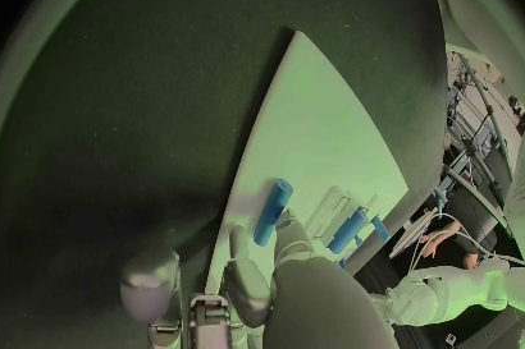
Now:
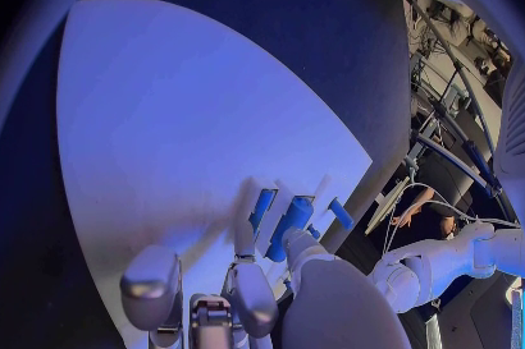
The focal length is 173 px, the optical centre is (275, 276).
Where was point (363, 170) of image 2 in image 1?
[399, 196]
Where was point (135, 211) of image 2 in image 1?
[273, 182]
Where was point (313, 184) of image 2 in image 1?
[365, 198]
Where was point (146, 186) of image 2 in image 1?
[287, 169]
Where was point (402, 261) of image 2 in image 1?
[425, 280]
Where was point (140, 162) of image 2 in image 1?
[290, 153]
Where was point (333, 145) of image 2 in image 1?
[384, 173]
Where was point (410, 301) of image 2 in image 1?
[428, 316]
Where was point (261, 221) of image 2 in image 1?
[334, 218]
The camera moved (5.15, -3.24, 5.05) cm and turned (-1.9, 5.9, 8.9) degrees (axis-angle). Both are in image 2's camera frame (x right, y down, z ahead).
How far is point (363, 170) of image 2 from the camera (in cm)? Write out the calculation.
Same point in image 1: (399, 196)
Lens distortion: too large to triangulate
Depth by eye ~ 27.0 cm
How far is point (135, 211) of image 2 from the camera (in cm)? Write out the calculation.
Same point in image 1: (273, 182)
Lens distortion: too large to triangulate
Depth by eye ~ 7.2 cm
